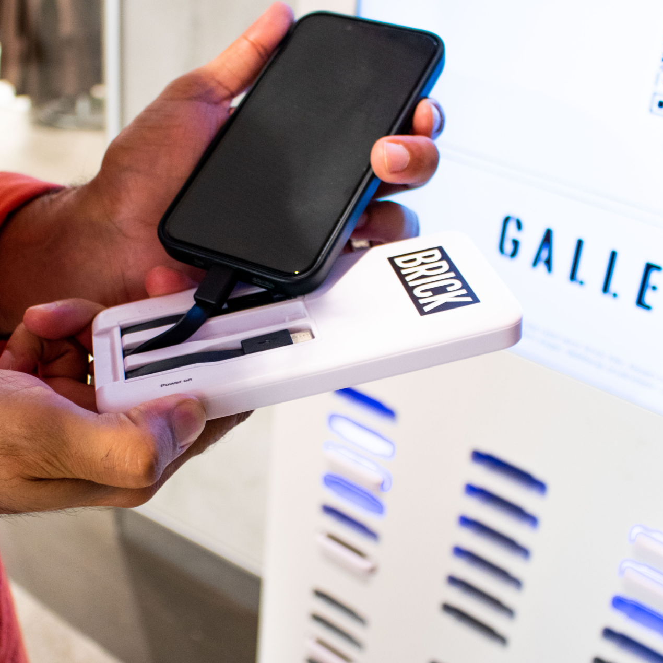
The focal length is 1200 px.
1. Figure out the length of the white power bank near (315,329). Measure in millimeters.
Around 160 millimeters
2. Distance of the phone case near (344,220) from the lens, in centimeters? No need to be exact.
Around 48 centimeters
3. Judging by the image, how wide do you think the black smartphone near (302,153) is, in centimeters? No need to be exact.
Around 7 centimeters
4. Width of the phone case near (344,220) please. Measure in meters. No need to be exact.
Around 0.07 meters
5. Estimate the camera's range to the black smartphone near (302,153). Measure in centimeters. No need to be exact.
Around 50 centimeters
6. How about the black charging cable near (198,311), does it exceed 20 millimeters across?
No
